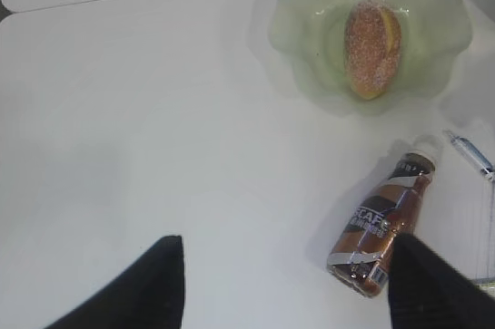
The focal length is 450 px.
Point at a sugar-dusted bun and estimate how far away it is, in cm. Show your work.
Pixel: (373, 28)
Opposite edges: (372, 1), (372, 98)
Size in the image = 98 - 1 = 97 px
Physical size ~ 10.8 cm
Depth = focal length * physical size / size in the image = 450 * 10.8 / 97 = 50.1 cm
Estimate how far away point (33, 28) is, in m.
0.580
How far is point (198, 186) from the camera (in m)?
0.503
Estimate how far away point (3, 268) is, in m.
0.491
